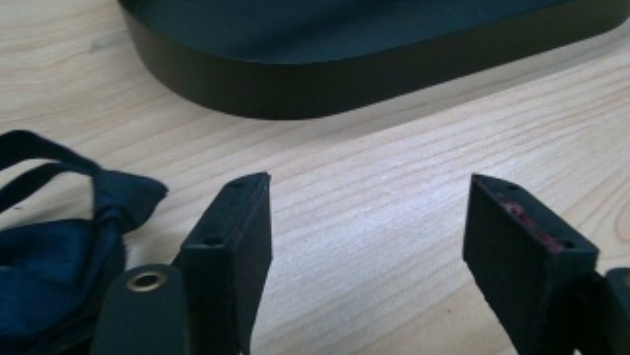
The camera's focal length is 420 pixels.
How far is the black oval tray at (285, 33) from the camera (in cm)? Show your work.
True size ~ 22.2 cm
Edges: (132, 33), (598, 33)
Apparent size = 598 - 132 = 466 px
Distance = focal length * true size / apparent size = 420 * 22.2 / 466 = 20.0 cm
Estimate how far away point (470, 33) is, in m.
0.17
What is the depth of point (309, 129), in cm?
17.4
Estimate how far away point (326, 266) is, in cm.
14.0
